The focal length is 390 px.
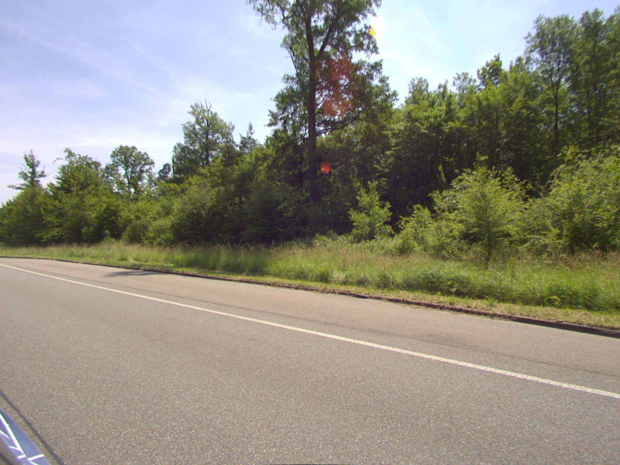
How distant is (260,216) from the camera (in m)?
23.3

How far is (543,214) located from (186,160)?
63.7 metres

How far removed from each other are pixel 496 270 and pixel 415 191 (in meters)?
15.9

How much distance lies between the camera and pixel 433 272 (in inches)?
451

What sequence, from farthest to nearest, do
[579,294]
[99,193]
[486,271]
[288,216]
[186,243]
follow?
1. [99,193]
2. [186,243]
3. [288,216]
4. [486,271]
5. [579,294]

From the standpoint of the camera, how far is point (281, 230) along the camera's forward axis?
82.6 ft

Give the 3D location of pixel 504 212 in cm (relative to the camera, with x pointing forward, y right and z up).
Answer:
(1375, 694, 71)

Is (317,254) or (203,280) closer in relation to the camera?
(203,280)

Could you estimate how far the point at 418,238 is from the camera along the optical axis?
19.3m

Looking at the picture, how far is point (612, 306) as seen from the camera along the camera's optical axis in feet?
26.9

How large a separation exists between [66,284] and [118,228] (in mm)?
30638

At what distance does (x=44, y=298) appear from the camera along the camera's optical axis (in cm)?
1011

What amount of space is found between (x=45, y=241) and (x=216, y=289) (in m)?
48.6

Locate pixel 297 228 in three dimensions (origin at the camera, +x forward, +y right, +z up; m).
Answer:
(23.95, -0.76, 0.21)

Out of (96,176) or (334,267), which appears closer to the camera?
(334,267)

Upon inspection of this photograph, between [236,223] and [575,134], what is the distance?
2159 cm

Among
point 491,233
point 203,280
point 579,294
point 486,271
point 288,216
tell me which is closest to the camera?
point 579,294

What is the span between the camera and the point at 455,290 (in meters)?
10.5

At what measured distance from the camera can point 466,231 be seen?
17.3 metres

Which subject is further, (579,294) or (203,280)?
(203,280)

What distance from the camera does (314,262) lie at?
16413mm

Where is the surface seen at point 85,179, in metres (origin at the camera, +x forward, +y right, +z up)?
(47.29, -27.38, 6.22)

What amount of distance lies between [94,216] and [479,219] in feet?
130
